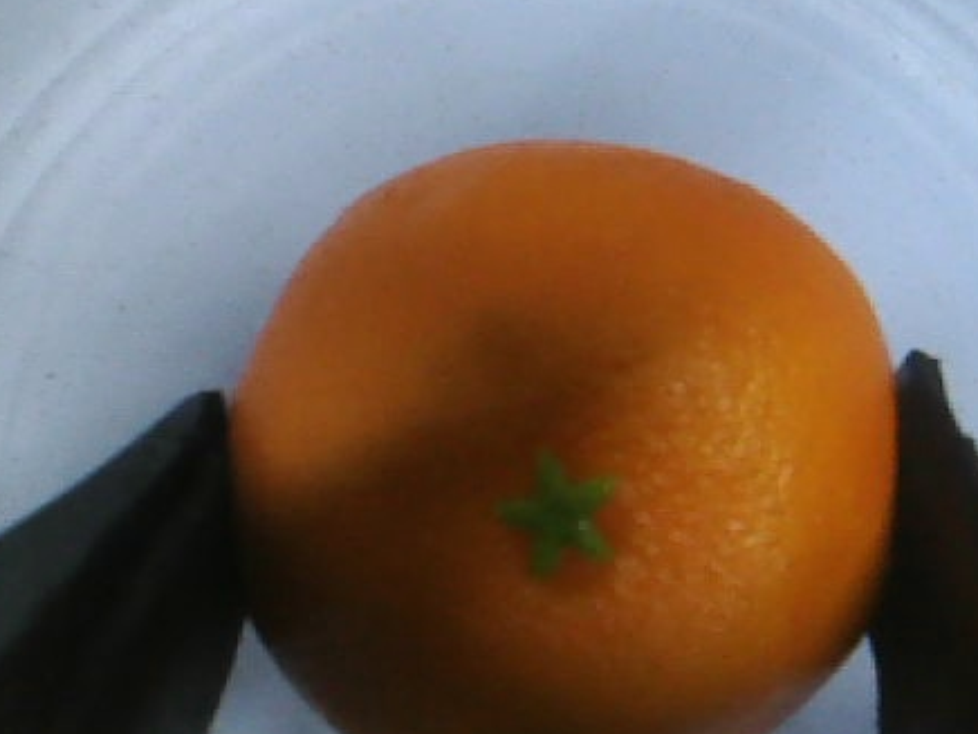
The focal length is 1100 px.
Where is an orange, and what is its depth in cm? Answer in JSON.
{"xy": [566, 432], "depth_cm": 9.2}
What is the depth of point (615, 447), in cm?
9.2
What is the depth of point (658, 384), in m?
0.094
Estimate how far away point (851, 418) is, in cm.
10.3
